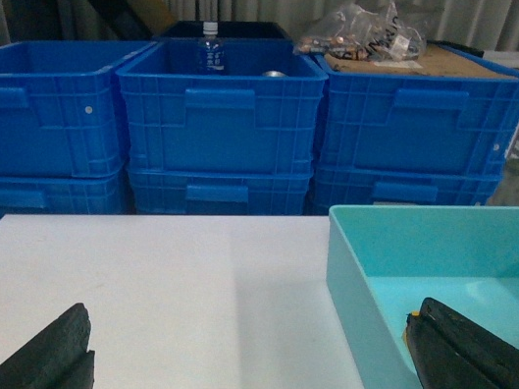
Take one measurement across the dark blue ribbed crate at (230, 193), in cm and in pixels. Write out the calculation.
Actual size ≈ 29.1 cm
Edges: (134, 190), (304, 196)
Apparent size = √((304 - 134)² + (196 - 190)²) = 170 px
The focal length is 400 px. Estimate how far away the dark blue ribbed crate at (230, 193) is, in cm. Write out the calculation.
Depth = focal length · actual size / apparent size = 400 · 29.1 / 170 = 68.5 cm
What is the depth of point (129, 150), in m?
0.651
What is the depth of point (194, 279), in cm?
50.0
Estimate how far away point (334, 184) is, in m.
0.695
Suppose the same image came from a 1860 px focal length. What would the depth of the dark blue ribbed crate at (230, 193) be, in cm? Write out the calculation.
Depth = focal length · actual size / apparent size = 1860 · 29.1 / 170 = 318.4 cm
